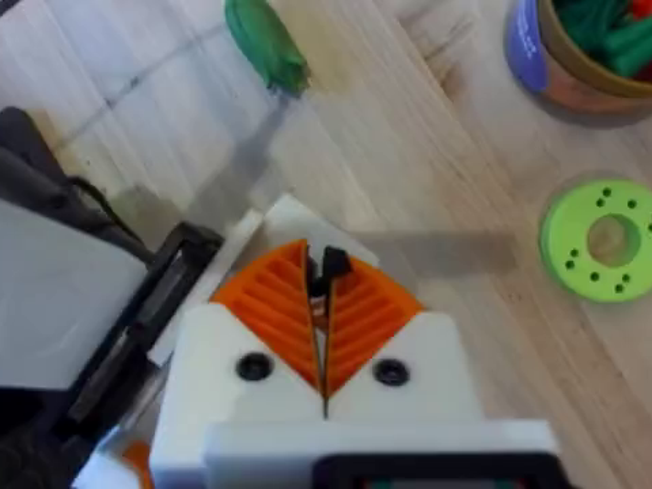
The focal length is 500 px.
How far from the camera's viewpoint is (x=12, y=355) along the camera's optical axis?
0.548ft

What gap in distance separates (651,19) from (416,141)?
160mm

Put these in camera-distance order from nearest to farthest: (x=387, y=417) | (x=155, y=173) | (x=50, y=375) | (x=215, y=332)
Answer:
(x=387, y=417)
(x=215, y=332)
(x=50, y=375)
(x=155, y=173)

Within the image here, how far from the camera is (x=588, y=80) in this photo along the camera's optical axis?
0.297m

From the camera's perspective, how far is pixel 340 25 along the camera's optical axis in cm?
38.4

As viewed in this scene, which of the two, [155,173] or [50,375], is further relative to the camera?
[155,173]

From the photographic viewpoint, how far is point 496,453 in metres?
0.102

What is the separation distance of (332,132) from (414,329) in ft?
0.845

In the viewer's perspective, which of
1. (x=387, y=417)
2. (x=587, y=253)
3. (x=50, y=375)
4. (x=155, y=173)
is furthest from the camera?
(x=155, y=173)

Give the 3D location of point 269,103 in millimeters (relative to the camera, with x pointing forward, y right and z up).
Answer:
(388, -44, 111)

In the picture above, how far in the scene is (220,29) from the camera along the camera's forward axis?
0.388 m

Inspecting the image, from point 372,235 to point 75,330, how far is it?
0.804 feet

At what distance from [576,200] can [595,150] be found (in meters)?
0.049

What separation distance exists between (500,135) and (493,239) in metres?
0.080

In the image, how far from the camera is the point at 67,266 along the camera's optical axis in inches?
6.73

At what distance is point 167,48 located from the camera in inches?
15.39

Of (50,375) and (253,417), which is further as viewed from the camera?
(50,375)

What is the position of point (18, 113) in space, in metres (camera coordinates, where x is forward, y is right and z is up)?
(0.389, -0.246, 0.105)

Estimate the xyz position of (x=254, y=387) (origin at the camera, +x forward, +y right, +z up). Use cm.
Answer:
(12.9, -1.8, -3.7)

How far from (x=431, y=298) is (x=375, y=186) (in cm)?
9.6

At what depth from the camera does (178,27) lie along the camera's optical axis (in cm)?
39.0

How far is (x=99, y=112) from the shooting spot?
15.52 inches

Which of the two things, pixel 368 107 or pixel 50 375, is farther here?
pixel 368 107
